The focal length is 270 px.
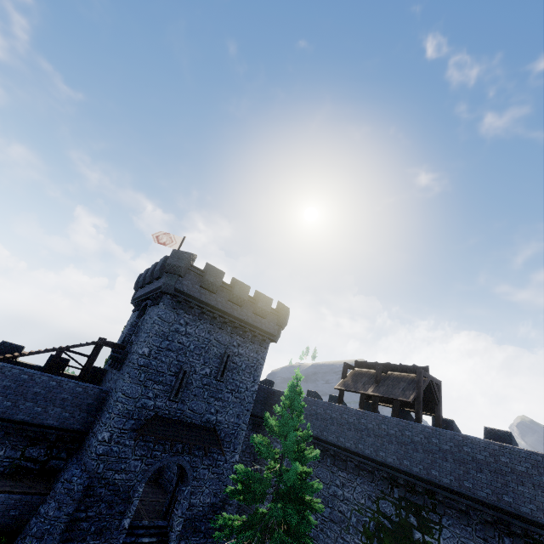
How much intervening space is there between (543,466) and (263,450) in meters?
12.1

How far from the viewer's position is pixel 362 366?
74.7ft

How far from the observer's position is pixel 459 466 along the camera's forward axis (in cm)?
1368

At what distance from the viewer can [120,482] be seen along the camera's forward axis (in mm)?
15656

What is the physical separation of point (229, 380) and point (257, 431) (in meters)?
7.44

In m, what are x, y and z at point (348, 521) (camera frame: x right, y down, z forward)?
(4.67, 15.32, 16.70)

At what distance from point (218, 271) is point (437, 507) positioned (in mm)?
18733

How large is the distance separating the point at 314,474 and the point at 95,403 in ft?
52.6

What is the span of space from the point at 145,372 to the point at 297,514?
1160 centimetres

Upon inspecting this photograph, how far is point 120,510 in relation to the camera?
15.3 meters

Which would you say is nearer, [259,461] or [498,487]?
[498,487]

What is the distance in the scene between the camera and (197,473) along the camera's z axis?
18.3 metres

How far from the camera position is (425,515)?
557 inches

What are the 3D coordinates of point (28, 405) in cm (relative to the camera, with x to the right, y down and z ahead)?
(-1444, 794, 1612)

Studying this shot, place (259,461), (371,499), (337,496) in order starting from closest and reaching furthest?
(371,499) → (337,496) → (259,461)

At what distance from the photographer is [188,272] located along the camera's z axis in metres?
20.0

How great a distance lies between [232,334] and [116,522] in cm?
1238

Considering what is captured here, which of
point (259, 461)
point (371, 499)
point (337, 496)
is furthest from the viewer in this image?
point (259, 461)

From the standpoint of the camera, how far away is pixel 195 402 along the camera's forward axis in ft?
62.4

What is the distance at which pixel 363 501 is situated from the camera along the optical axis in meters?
16.6

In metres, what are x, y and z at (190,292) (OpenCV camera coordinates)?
(-5.90, 1.51, 19.78)

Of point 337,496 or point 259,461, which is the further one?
point 259,461

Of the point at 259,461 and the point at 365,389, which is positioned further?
the point at 259,461
